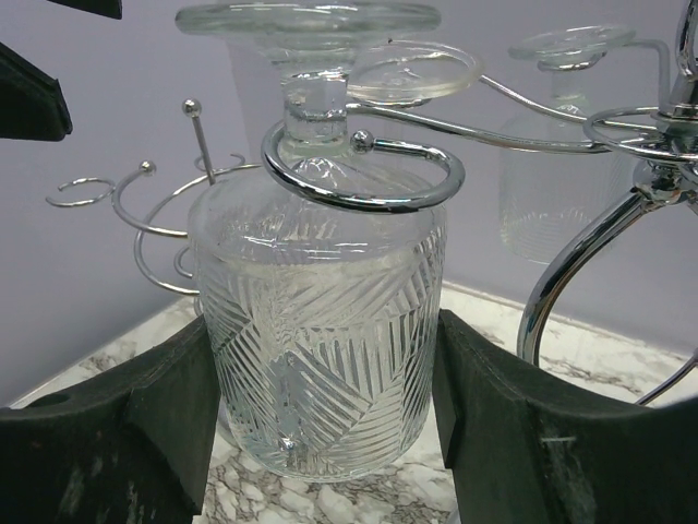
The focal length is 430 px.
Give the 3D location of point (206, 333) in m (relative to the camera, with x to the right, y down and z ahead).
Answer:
(-0.041, 0.019, 0.121)

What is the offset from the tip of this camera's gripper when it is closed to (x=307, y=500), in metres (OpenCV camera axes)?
(-0.033, 0.184, 0.218)

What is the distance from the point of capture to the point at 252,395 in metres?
0.10

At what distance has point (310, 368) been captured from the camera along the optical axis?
0.10 metres

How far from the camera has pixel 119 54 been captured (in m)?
0.54

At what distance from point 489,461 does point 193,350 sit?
0.08 meters

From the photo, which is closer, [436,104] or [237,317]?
[237,317]

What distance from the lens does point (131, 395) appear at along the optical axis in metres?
0.08

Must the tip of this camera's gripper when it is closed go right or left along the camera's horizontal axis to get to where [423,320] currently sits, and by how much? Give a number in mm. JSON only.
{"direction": "right", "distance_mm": 23}

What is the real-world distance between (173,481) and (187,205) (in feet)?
2.07

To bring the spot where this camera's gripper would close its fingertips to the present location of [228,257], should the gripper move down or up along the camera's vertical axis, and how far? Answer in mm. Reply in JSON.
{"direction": "up", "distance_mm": 21}

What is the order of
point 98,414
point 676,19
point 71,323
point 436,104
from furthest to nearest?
point 71,323 → point 436,104 → point 676,19 → point 98,414

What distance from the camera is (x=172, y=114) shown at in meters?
0.62

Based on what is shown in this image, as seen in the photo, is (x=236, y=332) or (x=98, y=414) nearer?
(x=98, y=414)

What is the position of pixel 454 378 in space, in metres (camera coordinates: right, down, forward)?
(0.028, 0.032, 0.119)

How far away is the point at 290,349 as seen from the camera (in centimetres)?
9.5

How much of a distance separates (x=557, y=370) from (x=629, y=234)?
16.9 cm

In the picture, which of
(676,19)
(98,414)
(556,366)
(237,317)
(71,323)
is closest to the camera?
(98,414)

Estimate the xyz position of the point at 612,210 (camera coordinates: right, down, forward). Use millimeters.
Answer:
(99, -21, 161)

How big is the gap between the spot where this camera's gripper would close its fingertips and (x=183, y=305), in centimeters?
54.0

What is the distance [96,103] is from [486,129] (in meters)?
0.48

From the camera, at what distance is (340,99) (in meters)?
0.09

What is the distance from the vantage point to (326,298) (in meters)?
0.09

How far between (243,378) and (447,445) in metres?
0.06

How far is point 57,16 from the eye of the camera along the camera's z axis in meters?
0.48

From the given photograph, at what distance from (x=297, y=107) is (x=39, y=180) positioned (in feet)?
1.81
